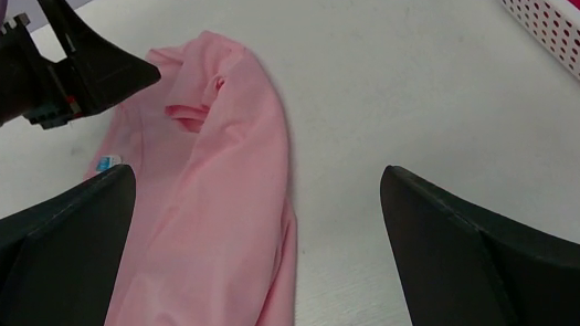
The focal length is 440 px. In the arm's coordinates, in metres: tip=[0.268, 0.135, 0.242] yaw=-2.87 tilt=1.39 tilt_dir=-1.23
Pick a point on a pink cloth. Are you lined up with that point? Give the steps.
Pink cloth: pixel (201, 306)
Spot straight below the gripper: (358, 277)
Error right in the image ≈ -0.135 m
Error up in the image ≈ -0.018 m
Image right, in the arm's axes = (cos(yaw), sin(yaw)) = (cos(-2.87), sin(-2.87)) = (-0.963, -0.268)
Image up, in the arm's axes = (-sin(yaw), cos(yaw)) = (0.268, -0.963)
Move = error right × image right + error up × image up = -0.135 × (-0.963, -0.268) + (-0.018) × (0.268, -0.963) = (0.125, 0.054) m
Target = tip + move = (0.268, 0.135) + (0.125, 0.054) = (0.393, 0.189) m
Length of the move = √(0.125² + 0.054²) = 0.136 m
Lined up (within 0.02 m)? 0.136 ≥ 0.02, so no
